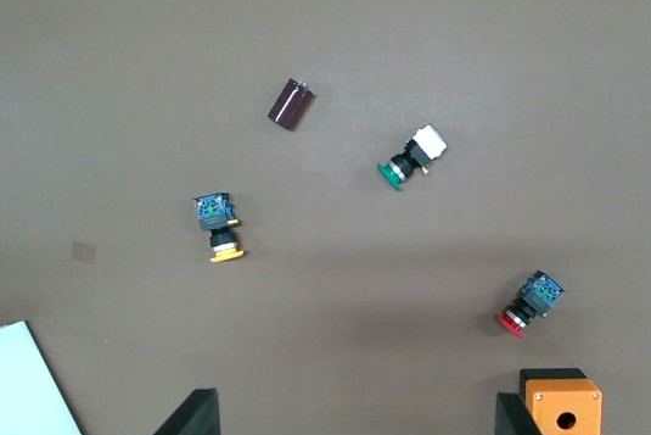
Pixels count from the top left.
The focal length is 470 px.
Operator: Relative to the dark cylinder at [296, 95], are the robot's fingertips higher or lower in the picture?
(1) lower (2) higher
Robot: (1)
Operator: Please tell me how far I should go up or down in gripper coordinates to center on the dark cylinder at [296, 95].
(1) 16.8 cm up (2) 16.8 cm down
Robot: (1)
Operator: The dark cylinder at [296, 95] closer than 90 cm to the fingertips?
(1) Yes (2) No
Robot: (1)
